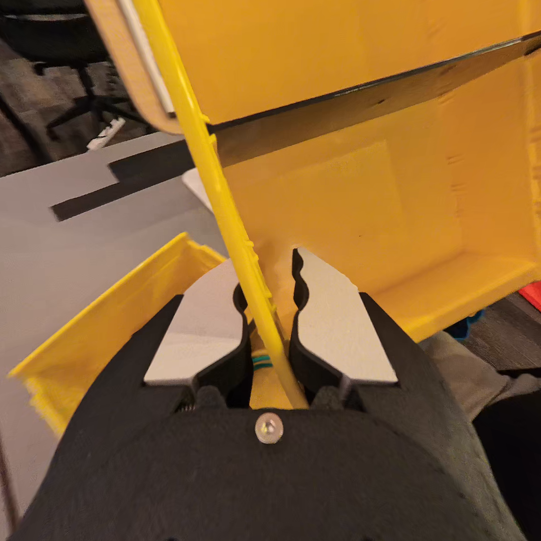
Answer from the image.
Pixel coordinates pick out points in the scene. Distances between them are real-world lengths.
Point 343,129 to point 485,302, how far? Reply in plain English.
It's about 163 mm.
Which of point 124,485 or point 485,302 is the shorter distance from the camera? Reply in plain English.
Point 124,485 is in front.
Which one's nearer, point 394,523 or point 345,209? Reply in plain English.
Point 394,523, I think.
